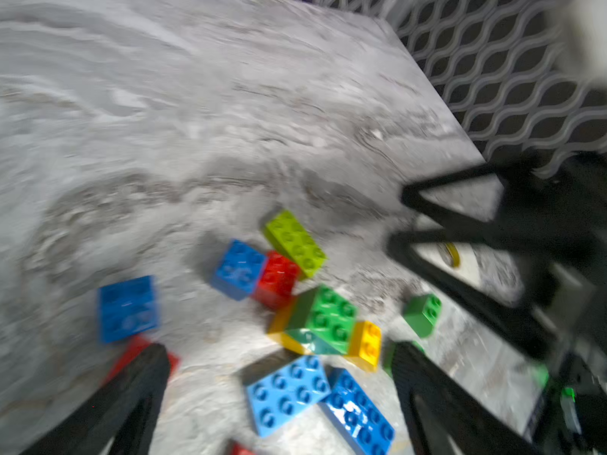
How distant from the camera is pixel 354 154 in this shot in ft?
1.253

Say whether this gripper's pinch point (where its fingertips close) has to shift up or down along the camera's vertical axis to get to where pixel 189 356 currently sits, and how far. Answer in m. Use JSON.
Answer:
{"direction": "down", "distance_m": 0.046}

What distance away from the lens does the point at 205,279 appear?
0.713 ft

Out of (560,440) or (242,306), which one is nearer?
(242,306)

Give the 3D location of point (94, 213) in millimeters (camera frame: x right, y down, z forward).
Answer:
(-170, -10, 193)

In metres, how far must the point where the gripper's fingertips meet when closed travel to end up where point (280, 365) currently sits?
0.142

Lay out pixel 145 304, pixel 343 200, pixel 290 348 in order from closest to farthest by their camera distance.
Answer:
pixel 145 304
pixel 290 348
pixel 343 200

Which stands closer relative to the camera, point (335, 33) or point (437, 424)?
point (437, 424)

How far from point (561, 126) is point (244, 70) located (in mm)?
602

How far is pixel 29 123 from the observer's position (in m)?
0.191

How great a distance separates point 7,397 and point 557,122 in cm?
81.6

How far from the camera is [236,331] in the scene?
8.47 inches

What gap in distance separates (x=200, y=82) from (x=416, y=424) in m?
0.344

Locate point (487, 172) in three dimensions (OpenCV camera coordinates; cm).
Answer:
(11.4, -3.3, 16.9)

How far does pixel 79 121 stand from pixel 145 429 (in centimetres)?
25.2

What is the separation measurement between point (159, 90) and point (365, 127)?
0.306 metres

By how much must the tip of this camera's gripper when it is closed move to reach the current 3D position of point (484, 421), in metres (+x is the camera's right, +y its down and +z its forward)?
(0.050, -0.004, -0.032)

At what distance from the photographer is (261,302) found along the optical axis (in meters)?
0.229

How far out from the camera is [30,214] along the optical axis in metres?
0.172

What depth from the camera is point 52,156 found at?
0.191 meters

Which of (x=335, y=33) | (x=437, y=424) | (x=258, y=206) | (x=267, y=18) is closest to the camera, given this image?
(x=437, y=424)

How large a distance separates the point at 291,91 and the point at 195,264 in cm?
27.7

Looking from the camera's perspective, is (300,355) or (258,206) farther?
(258,206)

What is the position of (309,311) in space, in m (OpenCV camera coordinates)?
(0.003, 0.053, 0.176)

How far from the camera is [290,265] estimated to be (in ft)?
0.713

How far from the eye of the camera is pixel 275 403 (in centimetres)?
19.3

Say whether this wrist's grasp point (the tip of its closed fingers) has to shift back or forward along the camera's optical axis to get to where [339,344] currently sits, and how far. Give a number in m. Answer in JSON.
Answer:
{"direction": "forward", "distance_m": 0.074}
